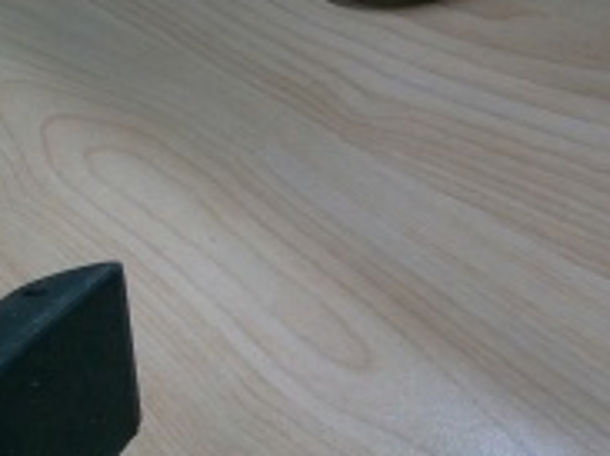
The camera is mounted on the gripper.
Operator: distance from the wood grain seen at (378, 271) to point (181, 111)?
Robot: About 10.9 centimeters.
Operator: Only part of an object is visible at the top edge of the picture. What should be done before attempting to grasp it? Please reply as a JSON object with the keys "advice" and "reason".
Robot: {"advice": "Move the camera so that the whole object comes into view before attempting a grasp.", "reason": "Most of the object lies outside the frame, so its shape and suitable grasp points cannot be determined."}
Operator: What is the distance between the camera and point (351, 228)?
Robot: 21.8 centimeters, roughly.
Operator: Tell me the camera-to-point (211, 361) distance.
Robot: Somewhere near 19.2 centimeters.
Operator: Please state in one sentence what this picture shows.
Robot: The picture shows a pale wood-grain surface, with a dark, angular object at the lower left and a small part of another dark object at the top edge.
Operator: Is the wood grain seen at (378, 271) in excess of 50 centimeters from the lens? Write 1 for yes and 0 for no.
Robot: 0
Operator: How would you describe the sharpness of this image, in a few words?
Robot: Rather soft and slightly blurry.
